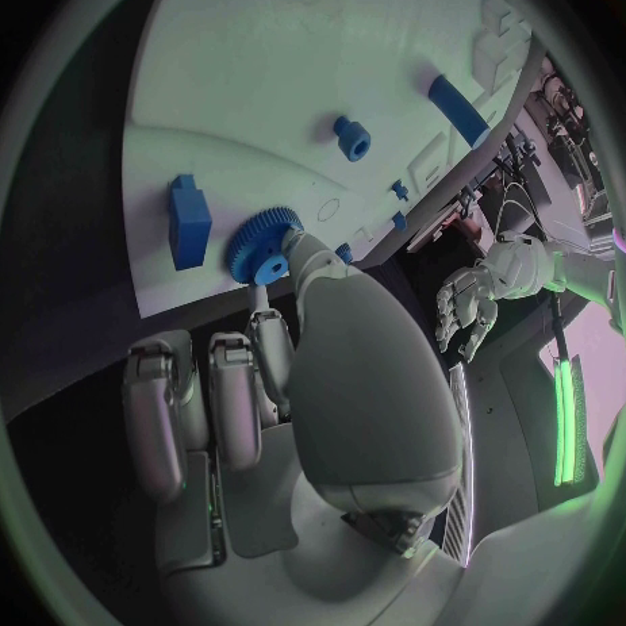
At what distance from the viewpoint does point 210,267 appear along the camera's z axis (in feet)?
0.39

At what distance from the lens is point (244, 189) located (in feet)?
0.28

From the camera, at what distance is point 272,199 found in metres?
0.10

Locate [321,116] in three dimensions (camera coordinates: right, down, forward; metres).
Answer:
(0.004, -0.068, 0.061)

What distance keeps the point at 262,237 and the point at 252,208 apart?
0.052ft

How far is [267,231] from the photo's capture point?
10.7 centimetres

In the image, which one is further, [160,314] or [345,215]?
[345,215]

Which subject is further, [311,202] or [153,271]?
[311,202]

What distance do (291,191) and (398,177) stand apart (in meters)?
0.14

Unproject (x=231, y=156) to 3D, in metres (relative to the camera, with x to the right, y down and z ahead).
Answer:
(-0.035, -0.055, 0.064)

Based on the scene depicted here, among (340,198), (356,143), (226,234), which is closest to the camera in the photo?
(356,143)

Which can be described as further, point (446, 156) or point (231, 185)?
point (446, 156)

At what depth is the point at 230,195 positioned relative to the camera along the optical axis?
81 millimetres

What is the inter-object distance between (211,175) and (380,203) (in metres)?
0.20

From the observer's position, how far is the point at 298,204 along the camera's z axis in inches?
4.80

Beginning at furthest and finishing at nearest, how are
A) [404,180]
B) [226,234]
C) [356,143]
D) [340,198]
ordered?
[404,180] → [340,198] → [226,234] → [356,143]

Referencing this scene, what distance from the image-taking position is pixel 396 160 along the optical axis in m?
0.14

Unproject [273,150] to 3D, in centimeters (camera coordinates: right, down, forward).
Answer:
(-1.6, -5.4, 6.4)

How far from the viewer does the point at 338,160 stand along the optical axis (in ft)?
0.30

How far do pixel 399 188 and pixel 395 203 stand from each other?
63mm

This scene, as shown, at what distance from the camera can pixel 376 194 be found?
0.586ft

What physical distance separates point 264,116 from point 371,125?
0.07 metres

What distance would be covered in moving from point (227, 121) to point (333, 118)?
0.155 ft
